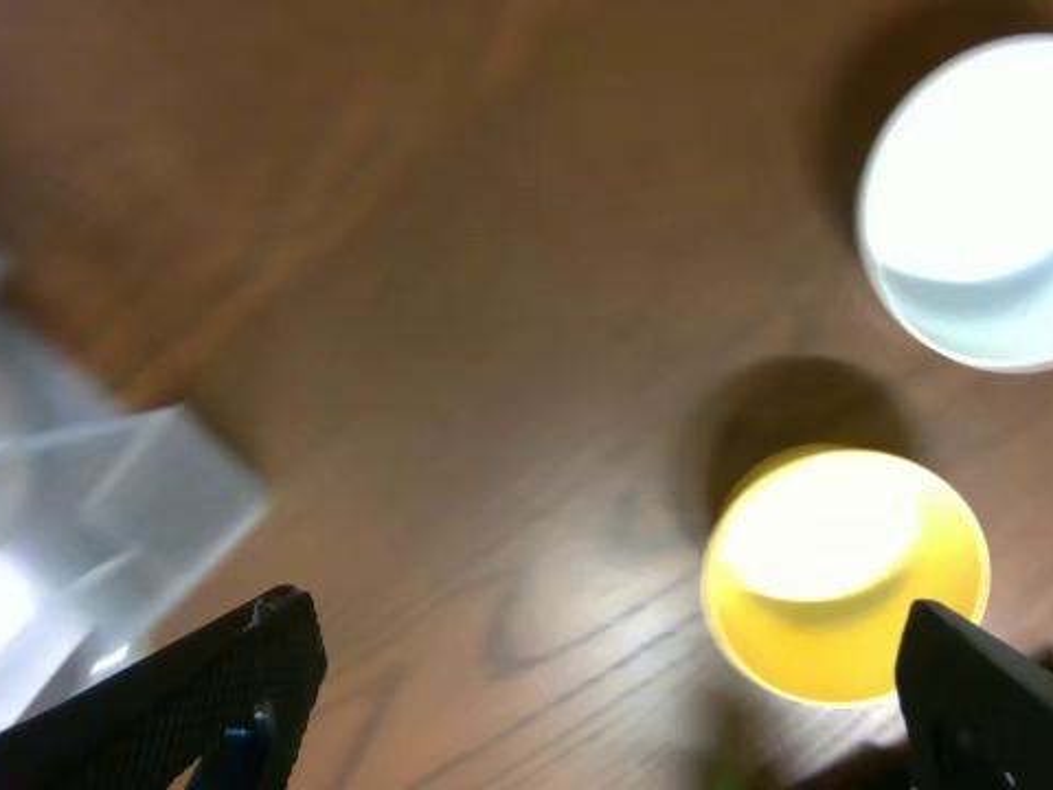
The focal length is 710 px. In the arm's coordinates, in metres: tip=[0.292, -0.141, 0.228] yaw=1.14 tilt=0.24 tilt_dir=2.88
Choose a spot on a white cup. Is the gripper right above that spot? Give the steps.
White cup: at (1027, 218)
Spot straight below the gripper: (623, 368)
Error right in the image ≈ 0.174 m
Error up in the image ≈ 0.069 m
Image right, in the arm's axes = (cos(yaw), sin(yaw)) = (cos(1.14), sin(1.14)) = (0.418, 0.909)
Image up, in the arm's axes = (-sin(yaw), cos(yaw)) = (-0.909, 0.418)
Move = error right × image right + error up × image up = 0.174 × (0.418, 0.909) + 0.069 × (-0.909, 0.418) = (0.010, 0.187) m
Target = tip + move = (0.292, -0.141) + (0.010, 0.187) = (0.302, 0.046) m
Length of the move = √(0.010² + 0.187²) = 0.187 m
Lined up (within 0.02 m)? 0.187 ≥ 0.02, so no
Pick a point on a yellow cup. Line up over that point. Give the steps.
Yellow cup: at (847, 538)
Spot straight below the gripper: (623, 368)
Error right in the image ≈ 0.109 m
Error up in the image ≈ -0.081 m
Image right, in the arm's axes = (cos(yaw), sin(yaw)) = (cos(1.14), sin(1.14)) = (0.418, 0.909)
Image up, in the arm's axes = (-sin(yaw), cos(yaw)) = (-0.909, 0.418)
Move = error right × image right + error up × image up = 0.109 × (0.418, 0.909) + (-0.081) × (-0.909, 0.418) = (0.119, 0.065) m
Target = tip + move = (0.292, -0.141) + (0.119, 0.065) = (0.411, -0.076) m
Length of the move = √(0.119² + 0.065²) = 0.136 m
Lined up to begin with (within 0.02 m)? 0.136 ≥ 0.02, so no
